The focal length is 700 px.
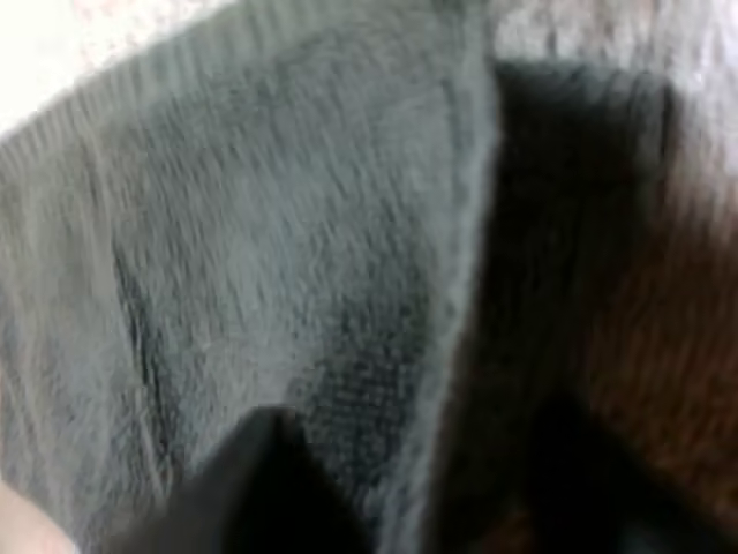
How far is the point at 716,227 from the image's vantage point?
98mm

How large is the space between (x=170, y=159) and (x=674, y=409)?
0.119 m

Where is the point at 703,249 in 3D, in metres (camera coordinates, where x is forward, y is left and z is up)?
(0.099, -0.046, 0.005)

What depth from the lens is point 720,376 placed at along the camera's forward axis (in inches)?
4.03

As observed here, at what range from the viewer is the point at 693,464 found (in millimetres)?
108

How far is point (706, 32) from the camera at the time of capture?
0.093 m

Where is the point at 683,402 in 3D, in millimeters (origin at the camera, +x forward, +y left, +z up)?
(107, -46, -17)

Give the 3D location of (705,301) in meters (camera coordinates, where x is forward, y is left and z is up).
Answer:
(0.101, -0.047, -0.002)

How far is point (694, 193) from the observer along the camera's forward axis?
0.323ft

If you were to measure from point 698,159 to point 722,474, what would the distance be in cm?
4.7

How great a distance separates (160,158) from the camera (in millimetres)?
166

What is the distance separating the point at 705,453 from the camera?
4.19 inches

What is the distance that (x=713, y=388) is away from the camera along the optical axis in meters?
0.103

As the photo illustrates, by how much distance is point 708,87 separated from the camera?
9.4 centimetres
